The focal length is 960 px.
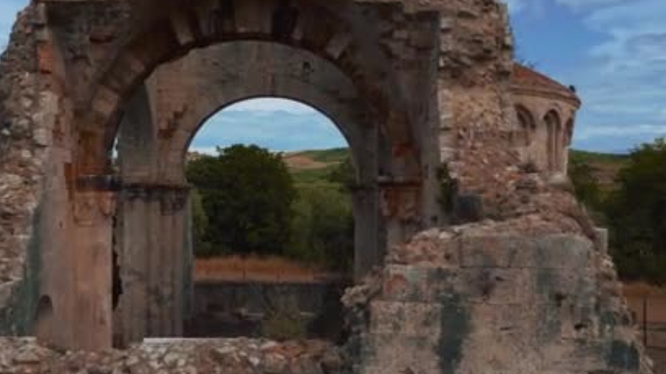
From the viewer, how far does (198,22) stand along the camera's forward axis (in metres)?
9.47

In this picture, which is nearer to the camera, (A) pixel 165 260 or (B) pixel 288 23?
(B) pixel 288 23

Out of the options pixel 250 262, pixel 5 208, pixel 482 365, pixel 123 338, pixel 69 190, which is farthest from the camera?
pixel 250 262

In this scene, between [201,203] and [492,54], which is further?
[201,203]

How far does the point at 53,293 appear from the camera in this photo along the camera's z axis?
27.6ft

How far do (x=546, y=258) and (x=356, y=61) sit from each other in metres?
4.85

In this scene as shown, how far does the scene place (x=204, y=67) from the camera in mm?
15167

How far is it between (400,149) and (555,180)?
3001 millimetres

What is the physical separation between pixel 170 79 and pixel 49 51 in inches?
262

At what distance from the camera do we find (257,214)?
31.3m

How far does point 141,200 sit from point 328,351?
10.4 m

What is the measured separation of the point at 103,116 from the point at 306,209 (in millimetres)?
21857

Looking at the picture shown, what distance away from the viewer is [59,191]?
8730mm

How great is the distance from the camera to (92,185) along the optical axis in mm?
9350

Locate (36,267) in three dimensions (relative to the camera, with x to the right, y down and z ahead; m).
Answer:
(-2.43, 0.66, 7.80)

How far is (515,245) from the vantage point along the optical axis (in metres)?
5.18

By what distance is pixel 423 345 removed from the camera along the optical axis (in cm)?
512

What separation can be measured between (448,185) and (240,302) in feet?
37.2

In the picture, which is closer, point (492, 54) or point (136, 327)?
point (492, 54)

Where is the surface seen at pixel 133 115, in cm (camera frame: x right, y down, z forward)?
(-310, -112, 1479)

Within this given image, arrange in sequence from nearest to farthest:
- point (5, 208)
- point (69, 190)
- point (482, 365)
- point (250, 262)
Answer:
1. point (482, 365)
2. point (5, 208)
3. point (69, 190)
4. point (250, 262)

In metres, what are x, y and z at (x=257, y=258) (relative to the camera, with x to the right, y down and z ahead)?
(-2.39, 2.26, 30.25)

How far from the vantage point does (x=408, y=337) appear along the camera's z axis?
5.12 m
